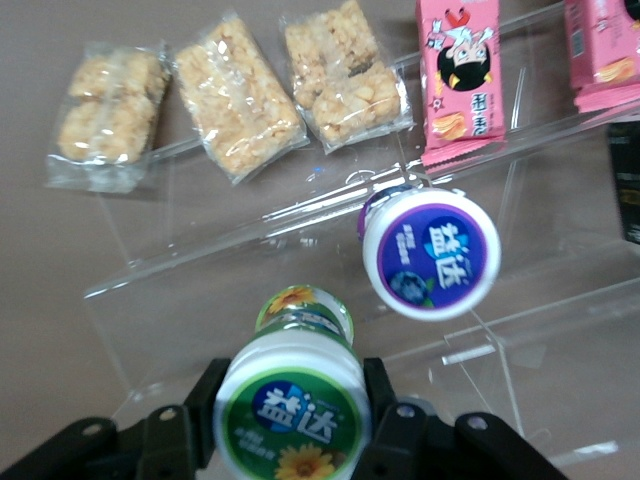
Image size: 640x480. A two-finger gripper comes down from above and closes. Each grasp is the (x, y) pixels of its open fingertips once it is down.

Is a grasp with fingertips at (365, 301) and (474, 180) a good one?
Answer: Yes

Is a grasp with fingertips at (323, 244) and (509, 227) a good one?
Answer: Yes

